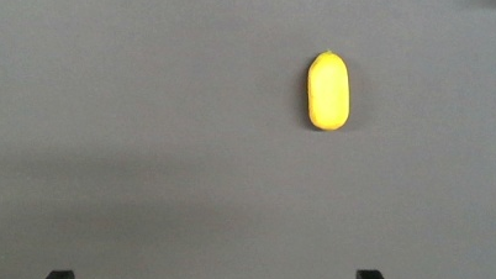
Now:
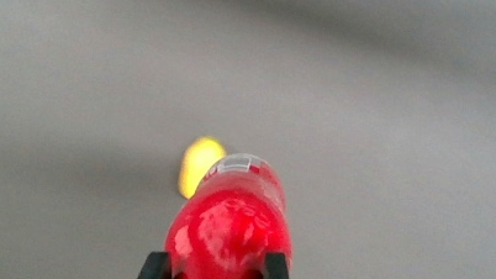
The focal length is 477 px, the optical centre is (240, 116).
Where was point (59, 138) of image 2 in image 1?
[151, 104]
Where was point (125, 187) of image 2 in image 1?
[239, 136]
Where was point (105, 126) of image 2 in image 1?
[198, 75]
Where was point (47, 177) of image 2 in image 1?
[149, 150]
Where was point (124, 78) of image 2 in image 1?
[204, 14]
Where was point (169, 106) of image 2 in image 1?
[265, 31]
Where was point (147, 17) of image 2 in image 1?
out of view
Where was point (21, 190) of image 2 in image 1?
[125, 173]
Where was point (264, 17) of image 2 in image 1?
out of view
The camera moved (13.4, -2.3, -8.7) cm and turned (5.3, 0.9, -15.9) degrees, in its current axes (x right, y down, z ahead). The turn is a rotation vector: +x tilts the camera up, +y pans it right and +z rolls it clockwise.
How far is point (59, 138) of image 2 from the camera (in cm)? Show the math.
In image 1: (151, 104)
Lens distortion: small
Corrected for the turn = (151, 104) rotated by (-5.3, -0.9, 15.9) degrees = (144, 123)
Disparity in x = 144 - 59 = 85 px
Pixels from centre = 144 - 240 = -96 px
Depth = (focal length * move right - pixels from centre * move ahead) / disparity = (477 * 13.4 - (-96) * (-8.7)) / 85 = (6391.8 - 835.2) / 85 = 5556.6 / 85 = 65.4 cm
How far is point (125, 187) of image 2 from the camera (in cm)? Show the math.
In image 1: (239, 136)
Lens distortion: small
Corrected for the turn = (239, 136) rotated by (-5.3, -0.9, 15.9) degrees = (220, 178)
Disparity in x = 220 - 125 = 95 px
Pixels from centre = 220 - 240 = -20 px
Depth = (focal length * move right - pixels from centre * move ahead) / disparity = (477 * 13.4 - (-20) * (-8.7)) / 95 = (6391.8 - 174) / 95 = 6217.8 / 95 = 65.5 cm
